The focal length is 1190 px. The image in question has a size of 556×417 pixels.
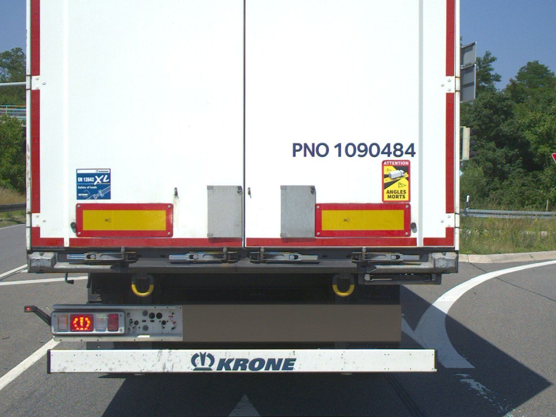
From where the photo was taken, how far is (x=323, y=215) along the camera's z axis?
702 cm

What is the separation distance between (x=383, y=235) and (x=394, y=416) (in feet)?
4.83

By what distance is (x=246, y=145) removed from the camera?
7257 millimetres

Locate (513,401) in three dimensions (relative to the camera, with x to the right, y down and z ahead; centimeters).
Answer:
(172, 140, 869)

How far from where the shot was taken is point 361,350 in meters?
9.47

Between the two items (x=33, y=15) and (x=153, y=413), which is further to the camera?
(x=153, y=413)

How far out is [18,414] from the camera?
24.6ft

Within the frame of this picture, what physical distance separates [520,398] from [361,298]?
4.84 ft

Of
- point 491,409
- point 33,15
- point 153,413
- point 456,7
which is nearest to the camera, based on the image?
point 33,15

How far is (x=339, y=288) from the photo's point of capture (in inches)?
352

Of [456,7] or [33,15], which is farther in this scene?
[456,7]

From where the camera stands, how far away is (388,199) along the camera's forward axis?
7388 millimetres

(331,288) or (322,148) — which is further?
(331,288)

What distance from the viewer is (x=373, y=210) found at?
7064 mm

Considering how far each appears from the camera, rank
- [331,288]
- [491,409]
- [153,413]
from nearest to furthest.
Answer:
[153,413]
[491,409]
[331,288]

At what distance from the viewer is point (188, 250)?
698 cm

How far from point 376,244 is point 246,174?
0.91m

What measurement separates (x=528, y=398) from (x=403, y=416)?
5.40ft

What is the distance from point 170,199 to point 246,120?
68 cm

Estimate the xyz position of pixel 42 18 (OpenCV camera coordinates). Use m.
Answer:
(-1.37, -1.10, 6.93)

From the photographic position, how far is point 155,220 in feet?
22.8

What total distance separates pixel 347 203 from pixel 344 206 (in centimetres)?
4

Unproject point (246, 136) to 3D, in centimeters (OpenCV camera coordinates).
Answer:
(-19, -44, 730)
